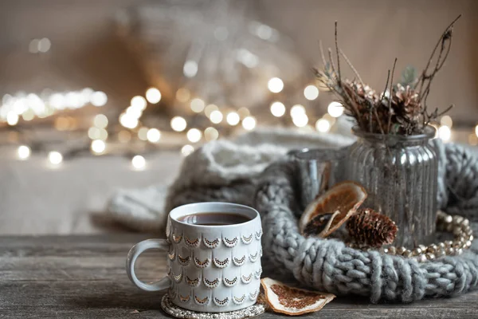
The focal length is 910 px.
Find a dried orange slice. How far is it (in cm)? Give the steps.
Location: (293, 298)
Edges: (264, 292), (331, 301)
Size in the image = √((331 − 264)² + (301 − 292)²) = 68 px
Real size ≈ 6.2 cm
Distance = focal length × real size ÷ size in the image = 910 × 6.2 ÷ 68 = 83.0 cm
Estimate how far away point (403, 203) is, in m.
0.927
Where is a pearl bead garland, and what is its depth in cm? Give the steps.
Location: (437, 248)
Edges: (351, 246), (472, 230)
Size in the image = √((472 − 351)² + (246 − 230)²) = 122 px
Real size ≈ 12.5 cm
Distance = focal length × real size ÷ size in the image = 910 × 12.5 ÷ 122 = 93.2 cm
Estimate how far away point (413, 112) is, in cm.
90.7
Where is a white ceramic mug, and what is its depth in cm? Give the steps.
Location: (207, 260)
Edges: (126, 268), (261, 255)
Size in the image = √((261 − 126)² + (268 − 255)²) = 136 px
Real size ≈ 12.3 cm
Distance = focal length × real size ÷ size in the image = 910 × 12.3 ÷ 136 = 82.3 cm
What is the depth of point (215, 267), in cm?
81.5
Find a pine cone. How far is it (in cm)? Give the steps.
Location: (371, 228)
Edges: (347, 222), (396, 234)
Size in the image = √((396 − 347)² + (234 − 222)²) = 50 px
Real size ≈ 4.9 cm
Distance = focal length × real size ÷ size in the image = 910 × 4.9 ÷ 50 = 89.2 cm
